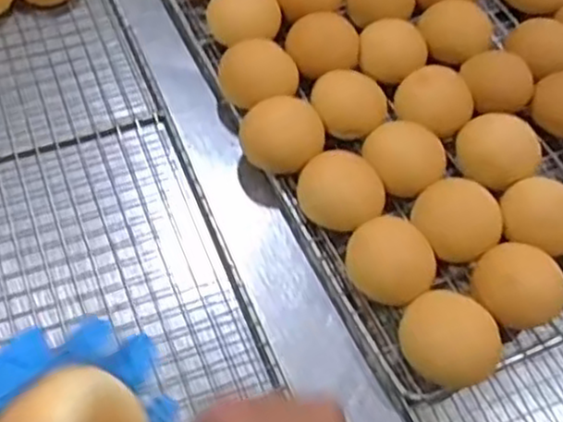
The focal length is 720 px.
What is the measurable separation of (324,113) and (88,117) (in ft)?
0.792

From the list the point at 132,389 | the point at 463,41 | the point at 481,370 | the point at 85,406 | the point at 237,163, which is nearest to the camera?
the point at 85,406

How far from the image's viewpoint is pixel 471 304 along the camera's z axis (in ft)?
1.959

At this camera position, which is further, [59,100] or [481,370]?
[59,100]

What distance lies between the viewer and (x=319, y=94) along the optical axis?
2.457 ft

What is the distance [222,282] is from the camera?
0.640m

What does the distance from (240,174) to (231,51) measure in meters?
0.137

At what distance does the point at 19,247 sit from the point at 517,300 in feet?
1.431

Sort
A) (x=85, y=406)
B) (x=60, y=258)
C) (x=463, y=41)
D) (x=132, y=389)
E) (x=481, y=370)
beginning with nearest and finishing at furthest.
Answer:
(x=85, y=406) → (x=132, y=389) → (x=481, y=370) → (x=60, y=258) → (x=463, y=41)

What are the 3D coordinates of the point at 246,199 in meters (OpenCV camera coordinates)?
(-0.034, -0.011, 0.692)

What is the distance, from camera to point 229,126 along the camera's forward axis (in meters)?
0.740

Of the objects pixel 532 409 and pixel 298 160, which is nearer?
pixel 532 409

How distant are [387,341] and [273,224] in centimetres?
15.1

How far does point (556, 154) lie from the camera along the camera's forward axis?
75.8cm

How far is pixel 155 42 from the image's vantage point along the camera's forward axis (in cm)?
78.7

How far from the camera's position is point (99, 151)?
2.308 feet

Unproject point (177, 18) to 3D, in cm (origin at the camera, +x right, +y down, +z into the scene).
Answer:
(-11.6, -21.6, 80.8)

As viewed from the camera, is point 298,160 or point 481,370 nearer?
point 481,370

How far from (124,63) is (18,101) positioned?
4.64 inches

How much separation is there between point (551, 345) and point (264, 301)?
249 millimetres

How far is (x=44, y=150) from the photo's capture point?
0.696 m

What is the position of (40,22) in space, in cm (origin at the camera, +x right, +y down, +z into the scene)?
(-26.9, -21.1, 79.3)

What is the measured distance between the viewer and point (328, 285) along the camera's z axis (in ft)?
2.123
